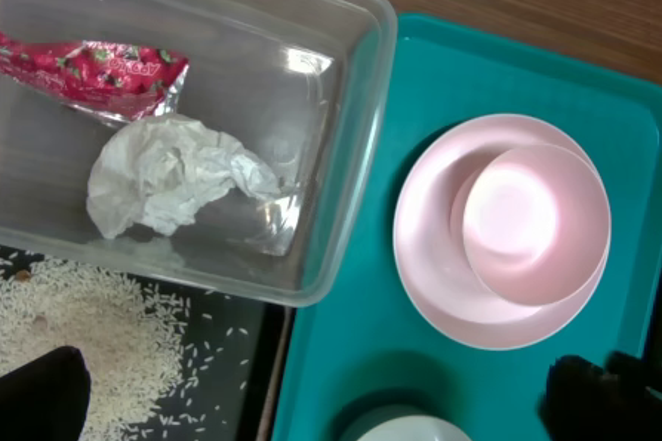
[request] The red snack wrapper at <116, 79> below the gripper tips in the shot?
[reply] No.
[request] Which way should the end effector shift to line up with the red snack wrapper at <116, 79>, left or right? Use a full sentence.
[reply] Compared with the jaws, the red snack wrapper at <116, 79> is off to the left.
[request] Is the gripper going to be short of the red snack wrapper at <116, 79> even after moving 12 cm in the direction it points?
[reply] Yes
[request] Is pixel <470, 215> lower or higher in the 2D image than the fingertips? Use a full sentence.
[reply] Pixel <470, 215> is higher in the 2D image.
